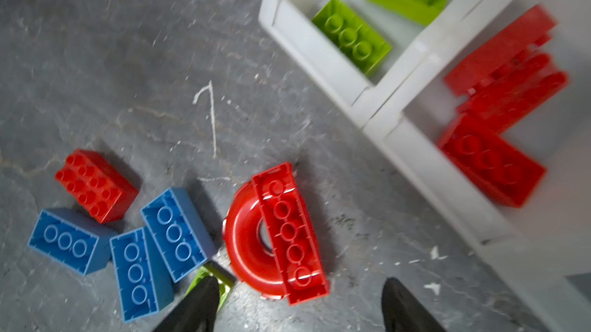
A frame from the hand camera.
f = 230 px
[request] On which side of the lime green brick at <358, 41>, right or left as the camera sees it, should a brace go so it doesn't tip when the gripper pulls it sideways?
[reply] left
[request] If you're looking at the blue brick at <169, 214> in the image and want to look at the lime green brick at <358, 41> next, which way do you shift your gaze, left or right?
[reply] right
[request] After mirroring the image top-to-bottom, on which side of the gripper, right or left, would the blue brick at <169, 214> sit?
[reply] left
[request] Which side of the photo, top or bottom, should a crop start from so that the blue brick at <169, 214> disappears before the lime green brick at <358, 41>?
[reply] bottom
